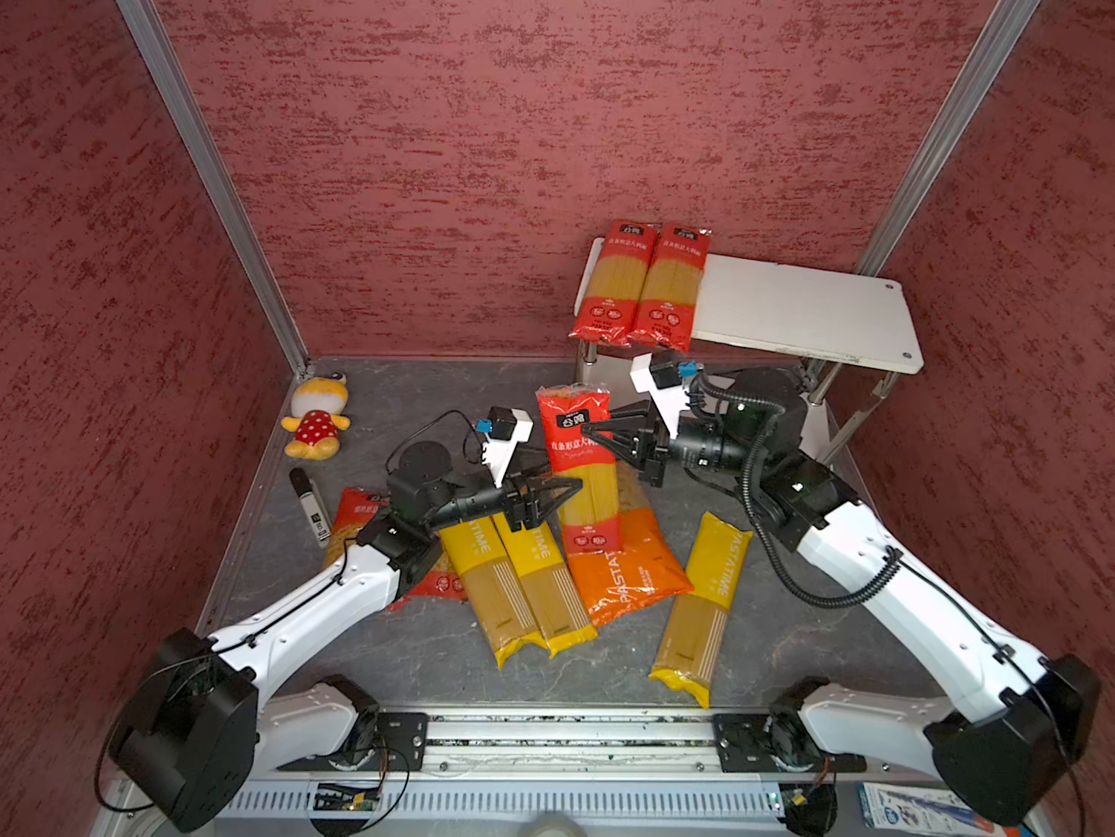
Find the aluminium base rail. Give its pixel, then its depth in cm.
(504, 766), 74.2 cm
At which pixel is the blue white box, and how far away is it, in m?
(885, 807), 0.702 m
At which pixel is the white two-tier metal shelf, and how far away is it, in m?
(814, 317), 1.327 m
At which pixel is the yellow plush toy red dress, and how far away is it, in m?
(317, 420), 1.044 m
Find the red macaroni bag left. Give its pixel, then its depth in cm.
(437, 578), 87.2 cm
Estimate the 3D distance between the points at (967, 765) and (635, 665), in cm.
45.1
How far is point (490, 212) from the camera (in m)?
0.973
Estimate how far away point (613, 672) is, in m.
0.821
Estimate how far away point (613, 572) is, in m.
0.883
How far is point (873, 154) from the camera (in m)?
0.907
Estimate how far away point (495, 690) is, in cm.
79.9
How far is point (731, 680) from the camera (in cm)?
81.5
